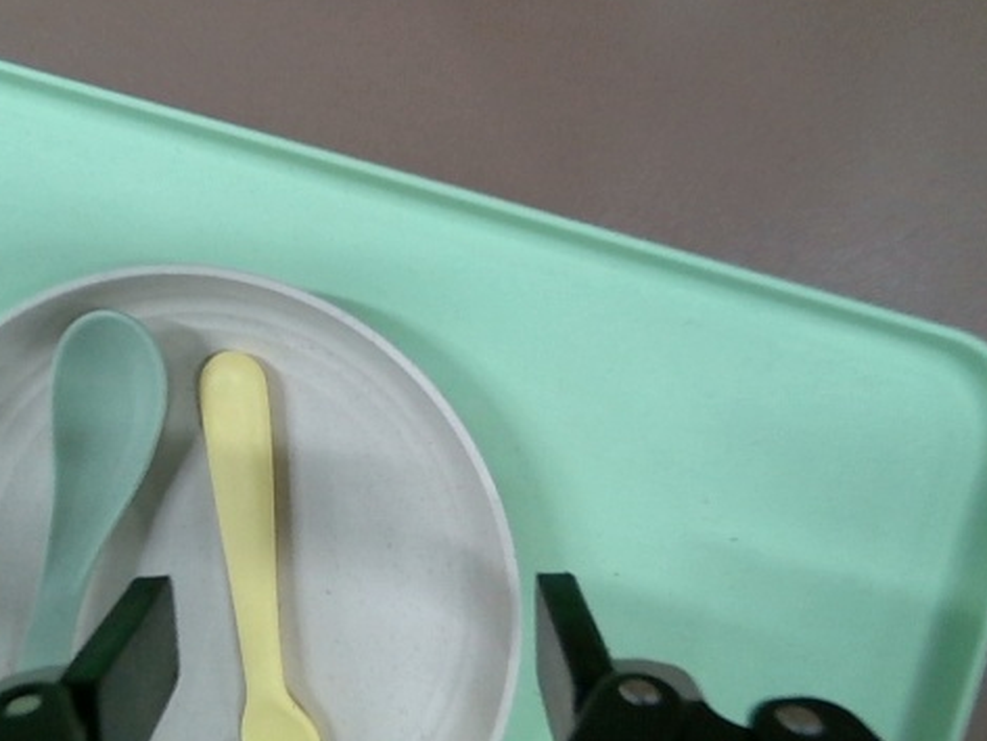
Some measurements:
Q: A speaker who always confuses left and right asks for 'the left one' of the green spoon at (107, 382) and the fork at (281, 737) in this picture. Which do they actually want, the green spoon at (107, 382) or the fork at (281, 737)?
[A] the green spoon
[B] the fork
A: [B]
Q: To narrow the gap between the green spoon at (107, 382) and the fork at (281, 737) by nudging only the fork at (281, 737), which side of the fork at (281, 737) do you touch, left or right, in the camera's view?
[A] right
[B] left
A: [A]
